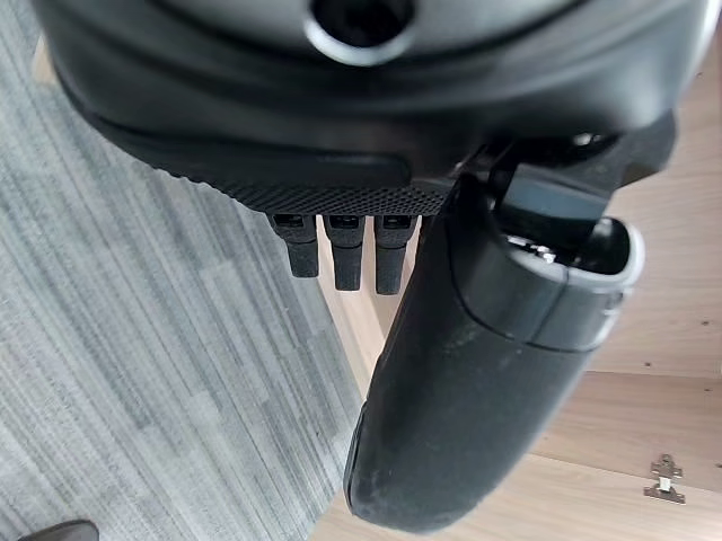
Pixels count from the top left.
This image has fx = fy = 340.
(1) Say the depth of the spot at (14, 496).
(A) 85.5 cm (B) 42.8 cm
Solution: (B) 42.8 cm
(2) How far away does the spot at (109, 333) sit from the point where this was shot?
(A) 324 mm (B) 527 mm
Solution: (B) 527 mm
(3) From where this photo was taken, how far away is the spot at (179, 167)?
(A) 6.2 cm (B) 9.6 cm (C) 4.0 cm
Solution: (A) 6.2 cm
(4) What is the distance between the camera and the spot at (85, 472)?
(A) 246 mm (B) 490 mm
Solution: (B) 490 mm
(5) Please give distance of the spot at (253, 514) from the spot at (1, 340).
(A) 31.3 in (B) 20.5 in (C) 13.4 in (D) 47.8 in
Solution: (B) 20.5 in
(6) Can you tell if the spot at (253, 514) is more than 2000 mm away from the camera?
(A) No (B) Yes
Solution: (A) No
